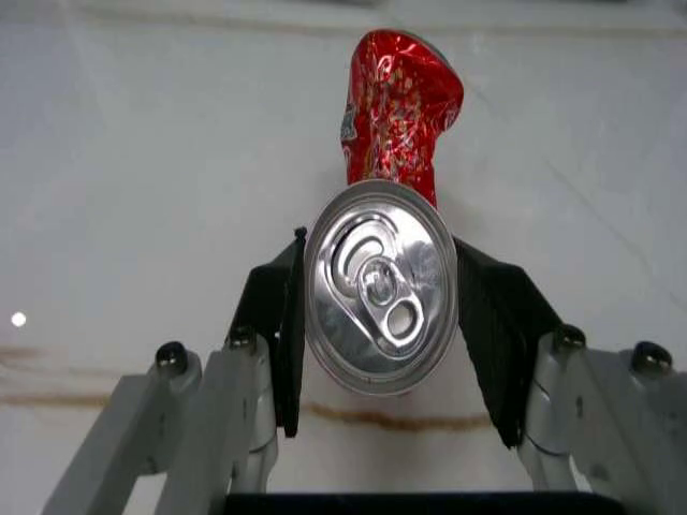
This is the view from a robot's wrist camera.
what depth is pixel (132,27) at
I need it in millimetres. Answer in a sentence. The distance from the camera to pixel (132,27) comes out to 406 mm.
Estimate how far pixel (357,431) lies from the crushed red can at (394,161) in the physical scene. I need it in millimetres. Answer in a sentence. A string stretched from the crushed red can at (394,161) to pixel (357,431) would measure 88 mm.
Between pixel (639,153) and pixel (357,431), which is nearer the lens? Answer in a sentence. Between pixel (357,431) and pixel (639,153), the one closer to the camera is pixel (357,431).
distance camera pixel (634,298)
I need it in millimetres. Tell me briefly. The distance between the lens and pixel (634,298) is 174 mm.
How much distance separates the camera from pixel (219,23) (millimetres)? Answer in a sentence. In this image, the depth of pixel (219,23) is roughly 395 mm.
